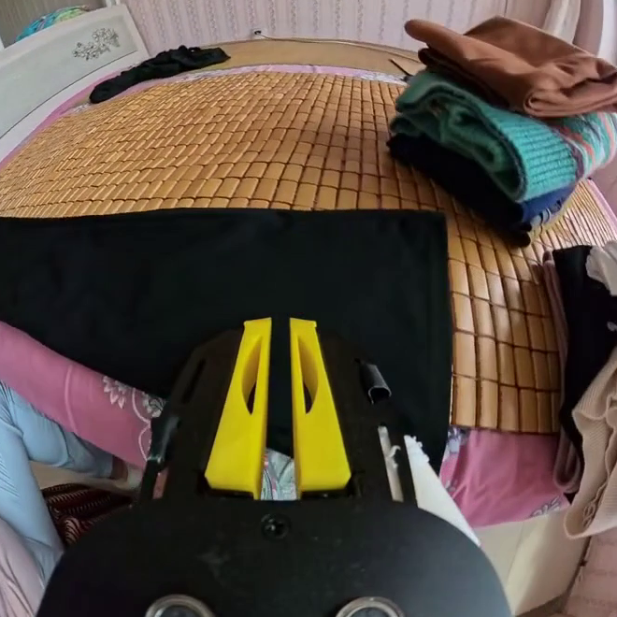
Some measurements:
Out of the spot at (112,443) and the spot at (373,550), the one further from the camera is the spot at (112,443).
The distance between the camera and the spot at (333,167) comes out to 34 centimeters.
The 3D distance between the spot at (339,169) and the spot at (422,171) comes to 13 centimeters.
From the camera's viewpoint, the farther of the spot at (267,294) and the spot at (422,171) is the spot at (422,171).
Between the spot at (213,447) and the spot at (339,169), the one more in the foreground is the spot at (213,447).
